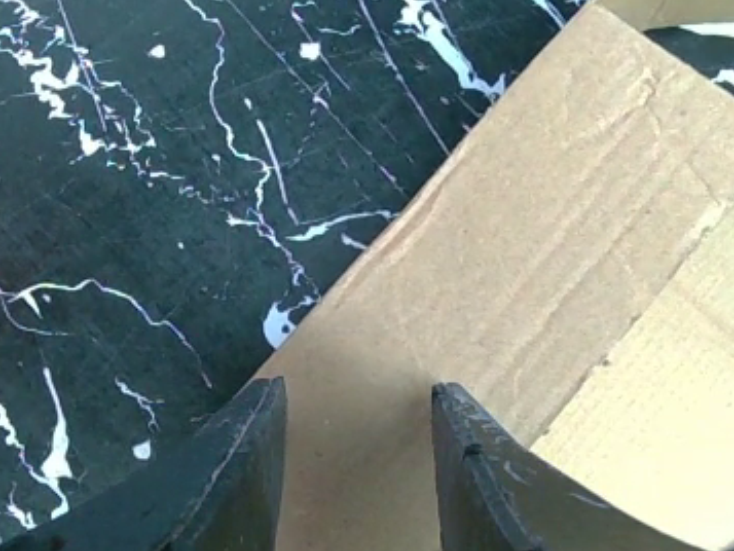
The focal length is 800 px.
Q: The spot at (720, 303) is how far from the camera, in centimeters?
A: 25.1 centimeters.
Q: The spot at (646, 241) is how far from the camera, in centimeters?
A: 15.6 centimeters.
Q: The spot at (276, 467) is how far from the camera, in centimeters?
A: 14.2 centimeters.
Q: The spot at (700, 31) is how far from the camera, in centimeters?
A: 26.7 centimeters.
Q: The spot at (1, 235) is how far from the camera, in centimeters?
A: 24.9 centimeters.
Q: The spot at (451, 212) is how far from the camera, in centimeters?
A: 16.2 centimeters.
